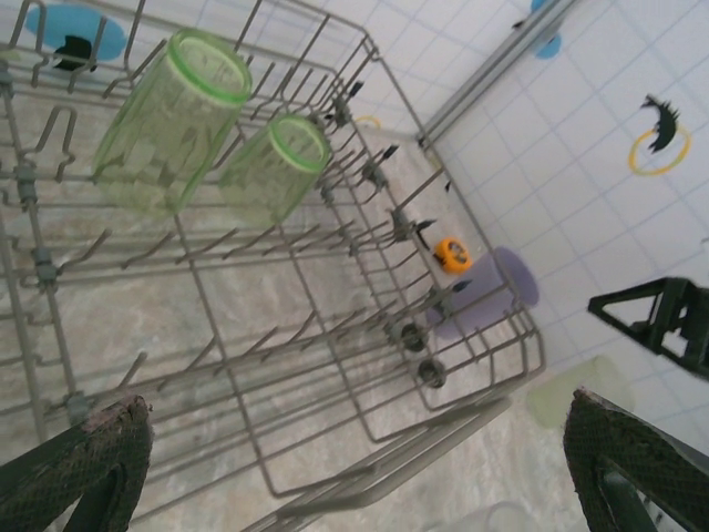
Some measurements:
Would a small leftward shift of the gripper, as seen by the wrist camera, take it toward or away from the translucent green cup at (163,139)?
Toward

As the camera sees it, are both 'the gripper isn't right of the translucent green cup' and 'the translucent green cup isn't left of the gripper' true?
No

